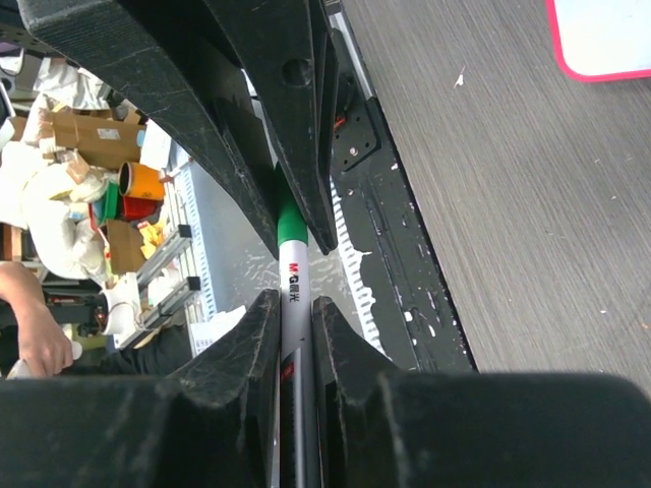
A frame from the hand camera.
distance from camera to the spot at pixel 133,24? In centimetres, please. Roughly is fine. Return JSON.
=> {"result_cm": 9}
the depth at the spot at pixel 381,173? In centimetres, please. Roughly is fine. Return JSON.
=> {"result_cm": 55}
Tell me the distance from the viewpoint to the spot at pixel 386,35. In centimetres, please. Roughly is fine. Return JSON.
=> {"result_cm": 56}
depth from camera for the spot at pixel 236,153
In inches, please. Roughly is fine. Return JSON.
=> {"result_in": 5}
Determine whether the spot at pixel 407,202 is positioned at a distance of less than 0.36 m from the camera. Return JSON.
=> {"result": false}
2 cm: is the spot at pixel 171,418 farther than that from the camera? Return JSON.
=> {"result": true}
